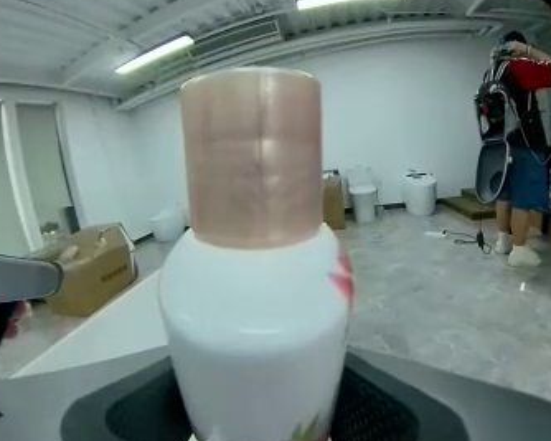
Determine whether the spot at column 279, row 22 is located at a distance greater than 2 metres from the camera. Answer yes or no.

Yes.

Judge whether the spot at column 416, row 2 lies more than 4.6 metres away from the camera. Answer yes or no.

No.

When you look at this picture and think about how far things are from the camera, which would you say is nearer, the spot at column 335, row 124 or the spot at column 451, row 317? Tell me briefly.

Going with the spot at column 451, row 317.

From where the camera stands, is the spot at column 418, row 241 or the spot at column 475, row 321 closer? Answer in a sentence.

The spot at column 475, row 321 sits closer.

